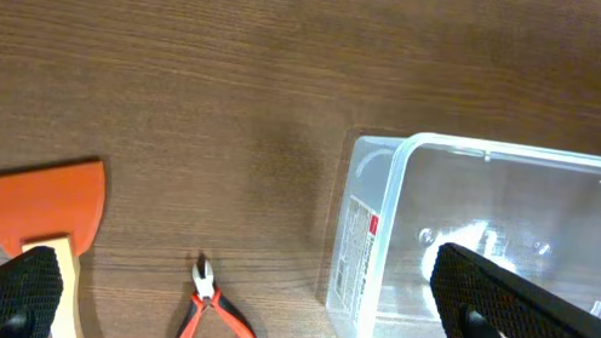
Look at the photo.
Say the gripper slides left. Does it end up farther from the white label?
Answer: yep
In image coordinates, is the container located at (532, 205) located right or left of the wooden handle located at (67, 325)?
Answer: right
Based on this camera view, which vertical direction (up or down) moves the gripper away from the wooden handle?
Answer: up
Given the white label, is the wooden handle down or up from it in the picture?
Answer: down
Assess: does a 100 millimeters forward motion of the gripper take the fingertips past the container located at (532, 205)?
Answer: nope
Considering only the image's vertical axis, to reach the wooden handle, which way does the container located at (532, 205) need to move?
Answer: down
